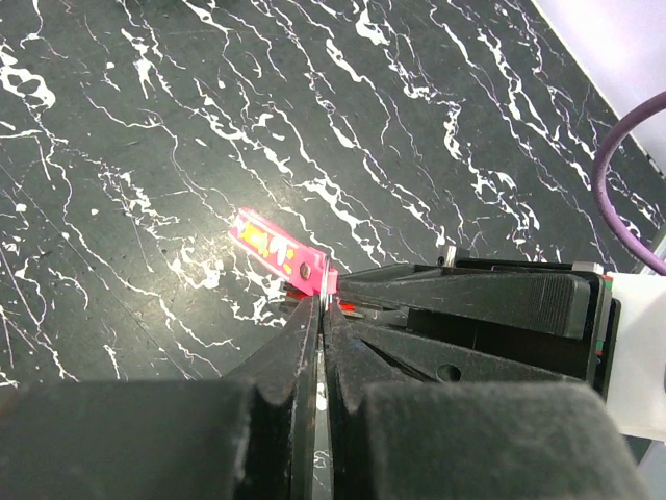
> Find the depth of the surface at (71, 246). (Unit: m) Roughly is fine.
Around 0.31 meters.
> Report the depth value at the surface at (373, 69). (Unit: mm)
It's about 420 millimeters away.
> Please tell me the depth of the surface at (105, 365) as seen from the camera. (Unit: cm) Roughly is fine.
30 centimeters.
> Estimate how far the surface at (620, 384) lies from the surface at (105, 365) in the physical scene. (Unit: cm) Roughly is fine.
That's roughly 31 centimeters.
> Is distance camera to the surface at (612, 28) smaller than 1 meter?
Yes.
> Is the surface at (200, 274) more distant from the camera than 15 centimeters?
Yes.
